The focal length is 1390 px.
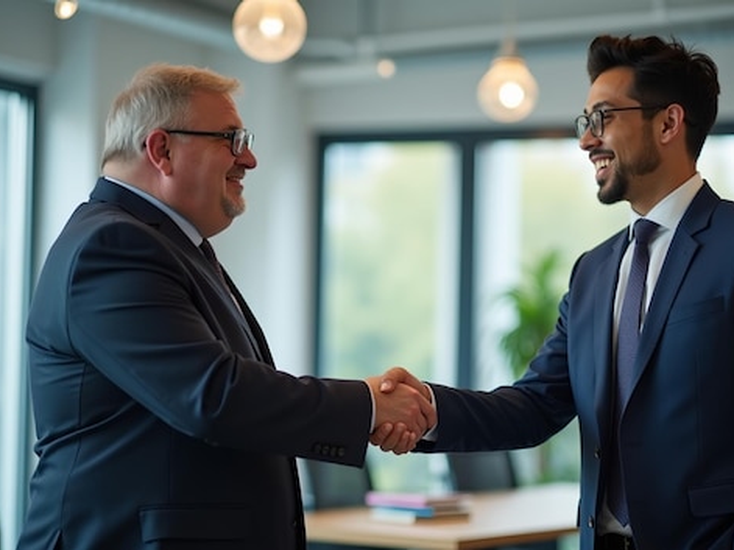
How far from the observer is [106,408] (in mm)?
2710

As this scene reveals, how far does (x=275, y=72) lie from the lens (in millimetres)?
9202

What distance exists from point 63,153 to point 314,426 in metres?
5.68

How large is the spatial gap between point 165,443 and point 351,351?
7.22m

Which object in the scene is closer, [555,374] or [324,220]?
[555,374]

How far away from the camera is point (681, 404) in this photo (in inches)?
115

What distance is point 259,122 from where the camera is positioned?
9.29m

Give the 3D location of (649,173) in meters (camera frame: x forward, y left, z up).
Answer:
(3.16, -0.64, 0.23)

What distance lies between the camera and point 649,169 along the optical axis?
10.4 ft

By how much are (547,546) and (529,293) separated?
101 inches

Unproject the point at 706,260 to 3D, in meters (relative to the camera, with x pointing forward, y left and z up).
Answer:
(2.96, -0.73, 0.03)

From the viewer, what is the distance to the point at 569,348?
329 centimetres

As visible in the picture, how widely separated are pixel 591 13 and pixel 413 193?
1.89m

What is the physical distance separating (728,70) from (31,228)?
4328 millimetres

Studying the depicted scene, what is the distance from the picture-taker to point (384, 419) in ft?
9.96

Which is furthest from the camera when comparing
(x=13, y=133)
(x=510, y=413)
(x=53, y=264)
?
(x=13, y=133)

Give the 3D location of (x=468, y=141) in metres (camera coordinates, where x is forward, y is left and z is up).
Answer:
(9.45, -0.69, 0.91)

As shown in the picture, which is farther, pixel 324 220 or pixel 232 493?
pixel 324 220

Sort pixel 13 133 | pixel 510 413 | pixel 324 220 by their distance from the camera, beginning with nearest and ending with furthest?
pixel 510 413 → pixel 13 133 → pixel 324 220

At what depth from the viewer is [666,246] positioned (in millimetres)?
3114

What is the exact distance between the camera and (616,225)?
9.13 meters

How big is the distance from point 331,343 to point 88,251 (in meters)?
7.33

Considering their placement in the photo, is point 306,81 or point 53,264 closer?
point 53,264
